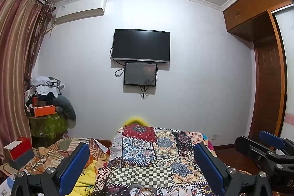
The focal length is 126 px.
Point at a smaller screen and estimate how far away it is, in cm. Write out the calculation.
Position in the image: (140, 74)
Endpoints: (124, 73), (156, 75)
Size in pixels = √((156 - 124)² + (75 - 73)²) = 32 px
True size ≈ 38.7 cm
Depth = focal length · true size / size in pixels = 126 · 38.7 / 32 = 152.4 cm
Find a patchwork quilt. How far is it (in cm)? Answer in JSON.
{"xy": [161, 160], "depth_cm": 65.1}
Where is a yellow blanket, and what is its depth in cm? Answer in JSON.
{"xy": [79, 185], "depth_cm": 40.8}
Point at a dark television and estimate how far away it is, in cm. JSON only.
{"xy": [141, 46], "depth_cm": 143.2}
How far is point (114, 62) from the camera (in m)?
1.52
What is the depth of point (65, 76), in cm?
150.7
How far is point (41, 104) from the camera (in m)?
1.12
